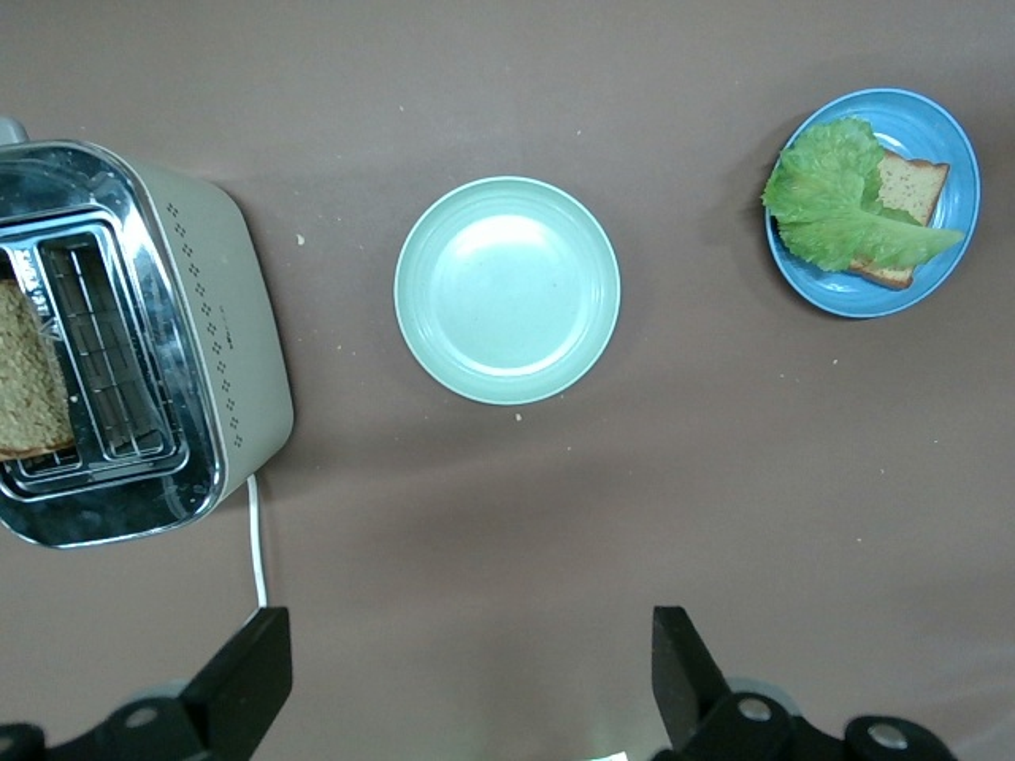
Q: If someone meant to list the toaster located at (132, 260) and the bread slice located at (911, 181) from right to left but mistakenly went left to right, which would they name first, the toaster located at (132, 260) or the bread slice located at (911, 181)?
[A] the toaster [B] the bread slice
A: A
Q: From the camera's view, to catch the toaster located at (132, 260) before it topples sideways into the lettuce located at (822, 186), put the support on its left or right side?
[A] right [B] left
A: A
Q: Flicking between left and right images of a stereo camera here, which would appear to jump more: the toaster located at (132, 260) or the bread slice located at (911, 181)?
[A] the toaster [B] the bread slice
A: A
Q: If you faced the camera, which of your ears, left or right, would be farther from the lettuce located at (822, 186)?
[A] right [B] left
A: A
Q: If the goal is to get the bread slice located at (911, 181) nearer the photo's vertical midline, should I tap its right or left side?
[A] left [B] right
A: B
